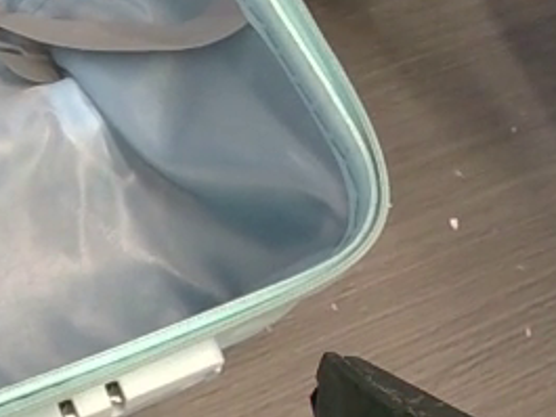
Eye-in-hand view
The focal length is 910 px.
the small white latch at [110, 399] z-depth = 30 centimetres
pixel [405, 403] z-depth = 12 centimetres
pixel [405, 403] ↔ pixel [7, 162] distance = 31 centimetres
